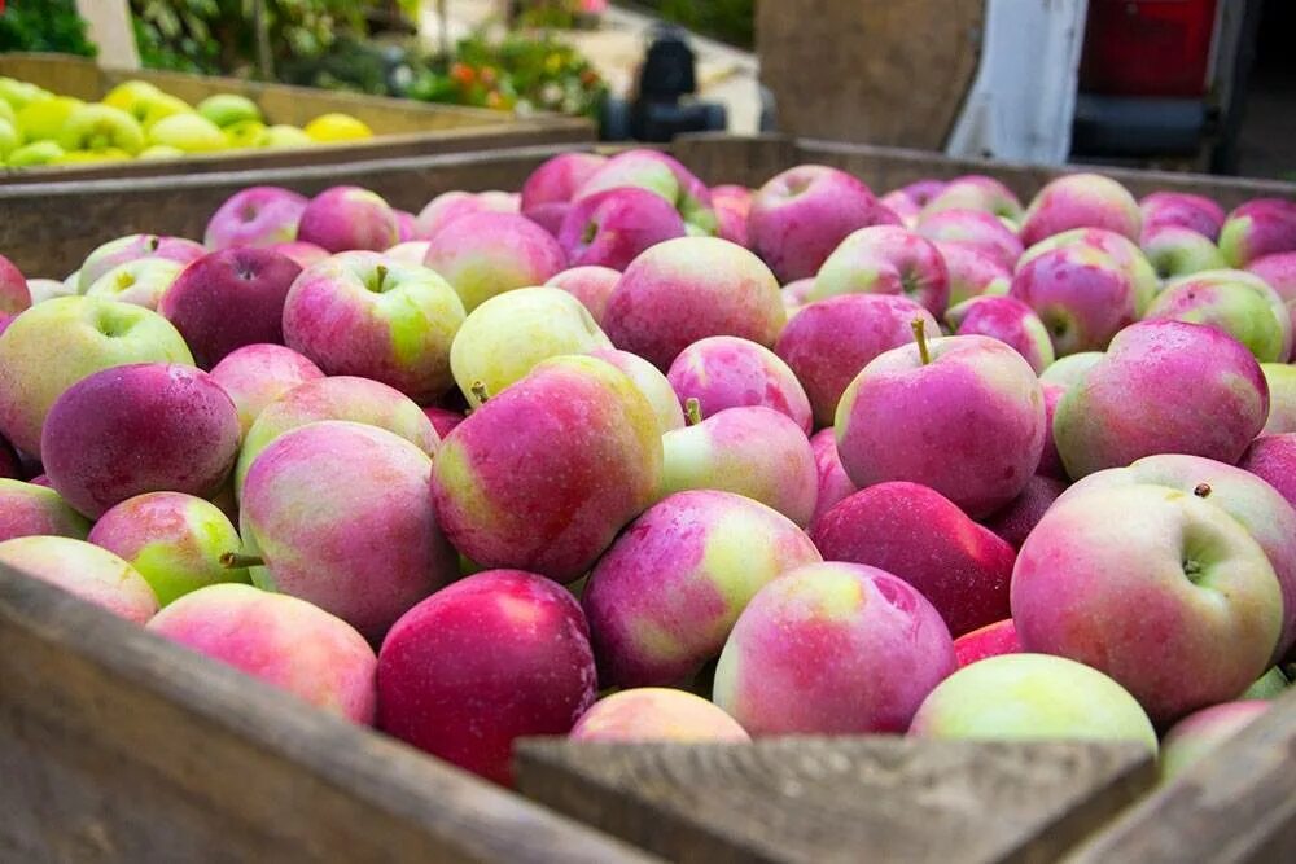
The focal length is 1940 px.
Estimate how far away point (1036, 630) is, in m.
0.574
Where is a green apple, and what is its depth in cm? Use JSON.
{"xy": [519, 338], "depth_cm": 74.3}
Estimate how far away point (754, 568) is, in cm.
61.8
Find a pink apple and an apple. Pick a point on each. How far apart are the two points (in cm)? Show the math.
Pink apple: pixel (833, 653), depth ≈ 56.6 cm
Apple: pixel (1150, 596), depth ≈ 55.7 cm
Offset in the image plane ≈ 9.2 cm
Depth offset = 56.6 − 55.7 = 0.9 cm
Distance = √(offset in the image plane² + depth offset²) = √(9.2² + 0.9²) = 9.2 cm
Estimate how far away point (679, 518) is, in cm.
63.0
